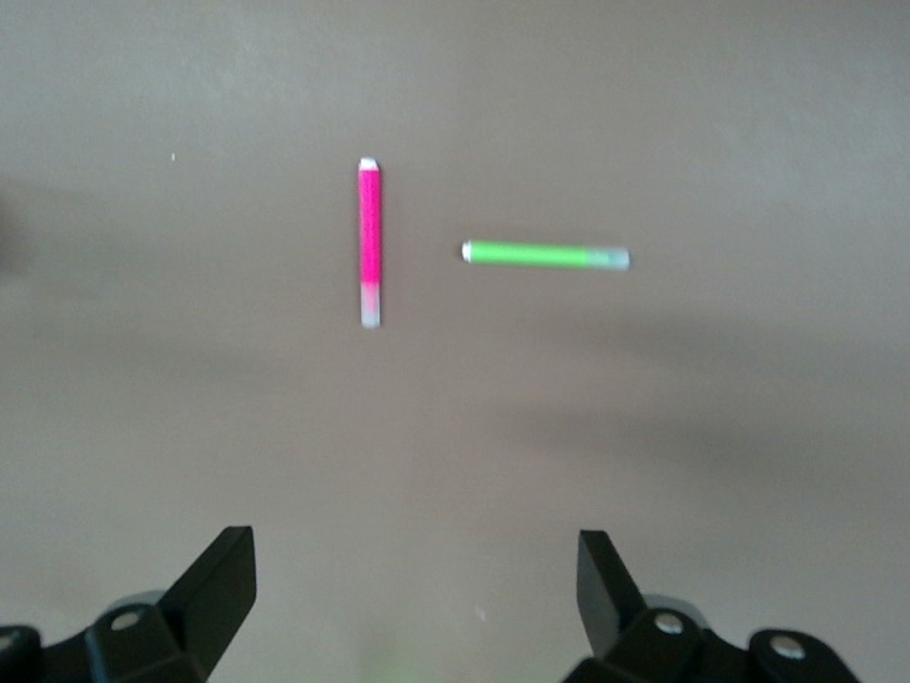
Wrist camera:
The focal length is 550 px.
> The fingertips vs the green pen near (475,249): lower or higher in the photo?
lower
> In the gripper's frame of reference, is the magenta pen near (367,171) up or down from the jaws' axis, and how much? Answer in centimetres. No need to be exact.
16 centimetres up
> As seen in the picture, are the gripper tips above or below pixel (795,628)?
above
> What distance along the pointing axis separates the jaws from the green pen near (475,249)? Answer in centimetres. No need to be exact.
approximately 29 centimetres
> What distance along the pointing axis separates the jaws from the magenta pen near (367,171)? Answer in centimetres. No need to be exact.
approximately 29 centimetres
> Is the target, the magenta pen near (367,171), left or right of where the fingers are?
left
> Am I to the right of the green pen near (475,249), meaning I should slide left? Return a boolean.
false
